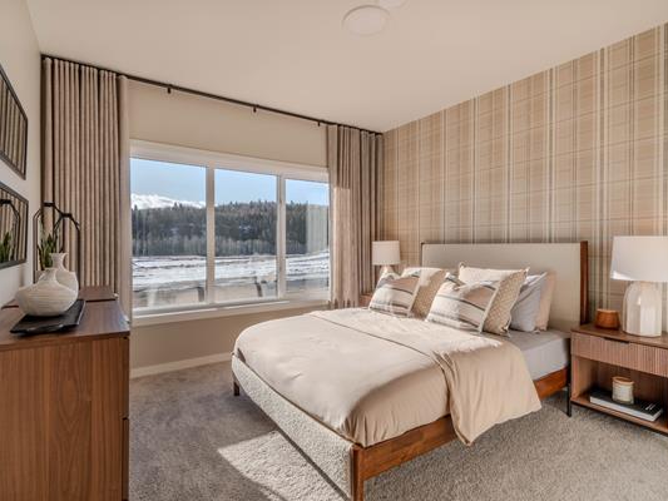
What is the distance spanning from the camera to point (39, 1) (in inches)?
90.5

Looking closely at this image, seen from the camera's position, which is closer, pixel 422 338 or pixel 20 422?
pixel 20 422

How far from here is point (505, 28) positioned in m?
2.57

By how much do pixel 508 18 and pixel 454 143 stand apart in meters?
1.59

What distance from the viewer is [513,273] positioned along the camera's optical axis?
2.84 m

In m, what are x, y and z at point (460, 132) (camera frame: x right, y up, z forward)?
(1.32, 1.23, 3.92)

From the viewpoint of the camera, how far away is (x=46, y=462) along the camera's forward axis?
1.16m

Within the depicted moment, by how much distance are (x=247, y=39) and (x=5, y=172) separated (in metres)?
1.72

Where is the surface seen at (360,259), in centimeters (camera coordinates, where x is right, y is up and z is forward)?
(33, -12, 477)

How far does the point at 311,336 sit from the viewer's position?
8.35 feet

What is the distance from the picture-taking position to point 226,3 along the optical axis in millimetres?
2300

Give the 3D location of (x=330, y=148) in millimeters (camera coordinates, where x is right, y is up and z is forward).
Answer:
(-44, 1217, 4496)

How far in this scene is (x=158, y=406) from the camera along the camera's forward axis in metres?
2.80

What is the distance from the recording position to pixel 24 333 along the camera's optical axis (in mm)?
1217

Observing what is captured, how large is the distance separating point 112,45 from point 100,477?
2.89 meters

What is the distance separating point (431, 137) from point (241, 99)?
6.88ft

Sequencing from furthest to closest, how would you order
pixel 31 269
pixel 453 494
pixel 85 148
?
pixel 85 148 > pixel 31 269 > pixel 453 494

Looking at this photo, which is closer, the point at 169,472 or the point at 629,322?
the point at 169,472

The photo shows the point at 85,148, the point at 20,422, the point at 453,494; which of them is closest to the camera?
the point at 20,422

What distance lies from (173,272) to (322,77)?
91.4 inches

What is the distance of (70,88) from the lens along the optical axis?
3033mm

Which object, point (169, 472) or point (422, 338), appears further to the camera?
point (422, 338)

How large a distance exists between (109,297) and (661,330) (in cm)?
346
